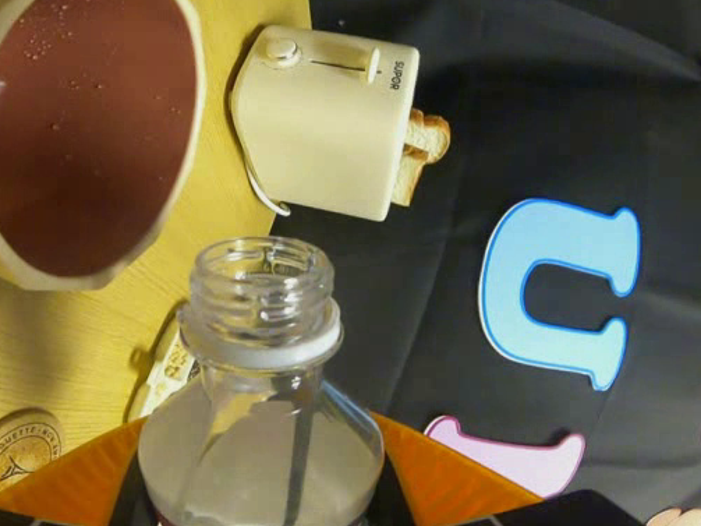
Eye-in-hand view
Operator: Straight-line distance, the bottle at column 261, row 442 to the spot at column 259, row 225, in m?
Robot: Roughly 0.547 meters
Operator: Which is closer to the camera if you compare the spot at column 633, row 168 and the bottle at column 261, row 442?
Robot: The bottle at column 261, row 442
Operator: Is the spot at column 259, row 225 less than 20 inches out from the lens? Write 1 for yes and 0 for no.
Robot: 0
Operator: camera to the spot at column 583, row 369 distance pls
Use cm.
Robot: Roughly 61.6 centimeters
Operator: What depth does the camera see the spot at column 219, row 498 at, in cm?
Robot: Roughly 9.1 centimeters
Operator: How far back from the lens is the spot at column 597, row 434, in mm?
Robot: Roughly 587 millimeters
